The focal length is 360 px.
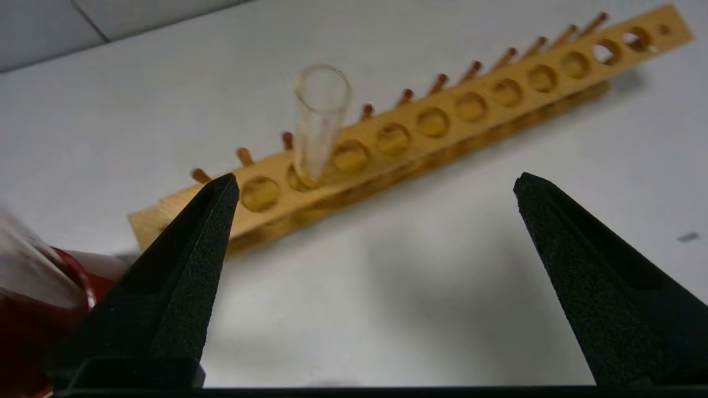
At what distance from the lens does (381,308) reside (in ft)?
0.931

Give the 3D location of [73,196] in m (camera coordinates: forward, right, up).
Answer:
(0.279, -0.219, 0.000)

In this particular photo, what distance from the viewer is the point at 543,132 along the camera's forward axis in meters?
0.335

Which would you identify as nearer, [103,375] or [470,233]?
[103,375]

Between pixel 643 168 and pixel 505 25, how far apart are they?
19.2 cm

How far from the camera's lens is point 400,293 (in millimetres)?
288

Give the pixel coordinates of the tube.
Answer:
(319, 119)

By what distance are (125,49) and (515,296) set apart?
0.398 m

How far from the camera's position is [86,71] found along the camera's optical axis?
0.996ft

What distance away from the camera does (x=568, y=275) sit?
0.093m

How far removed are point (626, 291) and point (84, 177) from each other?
0.344 meters

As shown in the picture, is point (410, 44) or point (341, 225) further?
point (410, 44)

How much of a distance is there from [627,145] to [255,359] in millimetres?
387

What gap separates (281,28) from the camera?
331 millimetres

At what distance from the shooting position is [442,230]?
0.303 metres

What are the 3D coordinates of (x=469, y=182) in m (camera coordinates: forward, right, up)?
(0.315, 0.105, 0.012)

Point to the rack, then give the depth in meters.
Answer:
[470, 104], 0.240 meters

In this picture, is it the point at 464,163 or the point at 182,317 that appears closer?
the point at 182,317

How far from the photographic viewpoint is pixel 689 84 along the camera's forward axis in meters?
0.365
